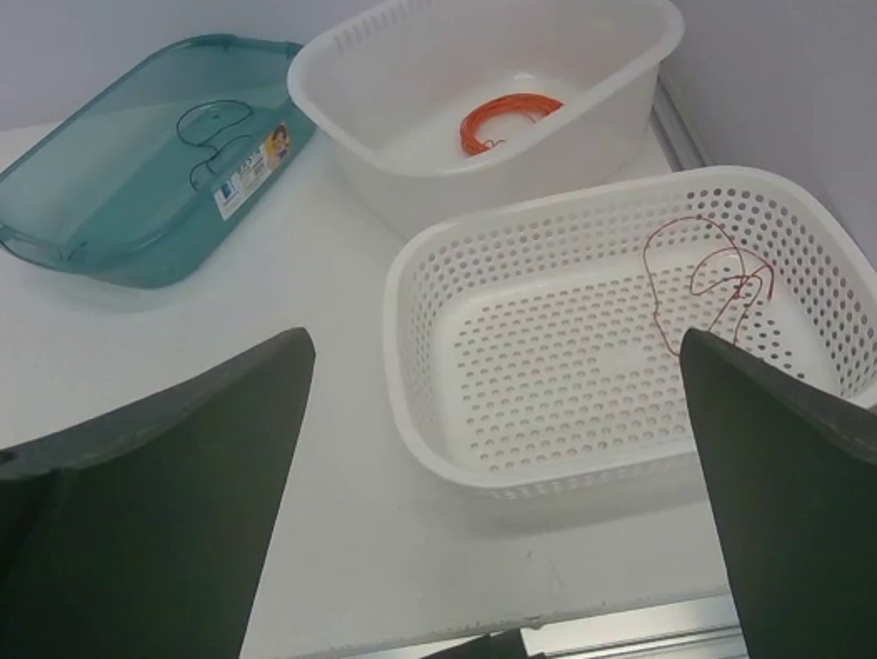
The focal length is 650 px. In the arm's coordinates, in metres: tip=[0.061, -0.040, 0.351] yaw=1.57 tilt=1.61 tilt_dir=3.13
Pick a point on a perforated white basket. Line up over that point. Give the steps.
Perforated white basket: pixel (532, 371)
Where the gripper would land: (552, 658)
Gap right in the picture: about -0.005 m
Gap up in the picture: about 0.209 m
Picture right, in the arm's axes = (cos(yaw), sin(yaw)) = (cos(1.57), sin(1.57)) = (0.001, 1.000)
Picture up, in the arm's axes = (-sin(yaw), cos(yaw)) = (-1.000, 0.001)
Move = gap right * picture right + gap up * picture up = -0.005 * (0.001, 1.000) + 0.209 * (-1.000, 0.001) = (-0.209, -0.005) m
Goal = tip + move = (0.061, -0.040) + (-0.209, -0.005) = (-0.148, -0.045) m
Length of the move = sqrt((-0.209)^2 + (-0.005)^2) = 0.209 m
Lined up already (within 0.02 m)? 0.209 >= 0.02, so no
